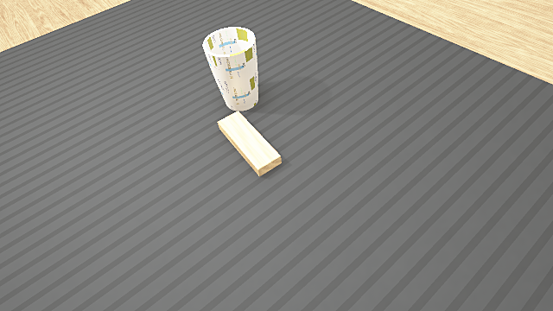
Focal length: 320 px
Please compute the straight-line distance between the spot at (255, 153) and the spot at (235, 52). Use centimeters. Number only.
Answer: 16.4
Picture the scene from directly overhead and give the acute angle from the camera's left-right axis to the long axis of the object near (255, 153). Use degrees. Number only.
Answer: 55
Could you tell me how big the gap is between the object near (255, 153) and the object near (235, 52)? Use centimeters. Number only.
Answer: 1.4
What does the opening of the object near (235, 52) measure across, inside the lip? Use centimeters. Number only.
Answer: 6.3
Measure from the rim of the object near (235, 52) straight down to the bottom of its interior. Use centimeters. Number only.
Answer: 9.7
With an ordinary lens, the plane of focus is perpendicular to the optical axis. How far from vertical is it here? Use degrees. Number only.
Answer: 51
